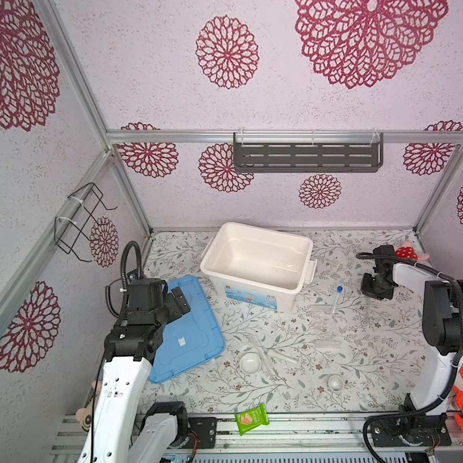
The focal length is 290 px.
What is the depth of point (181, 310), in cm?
70.7
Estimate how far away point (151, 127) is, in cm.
93.6
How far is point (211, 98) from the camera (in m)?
0.873
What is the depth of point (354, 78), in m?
0.834
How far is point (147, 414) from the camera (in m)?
0.652
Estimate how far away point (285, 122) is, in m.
0.930
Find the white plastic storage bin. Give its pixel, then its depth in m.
(250, 269), 1.105 m
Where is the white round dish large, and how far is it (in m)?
(250, 362), 0.865 m
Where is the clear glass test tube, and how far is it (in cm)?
(273, 354), 88.4 cm
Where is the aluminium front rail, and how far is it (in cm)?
(286, 433), 76.8 cm
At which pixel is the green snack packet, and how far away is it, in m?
(247, 420), 0.764 m
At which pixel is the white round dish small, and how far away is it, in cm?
(336, 383), 82.9 cm
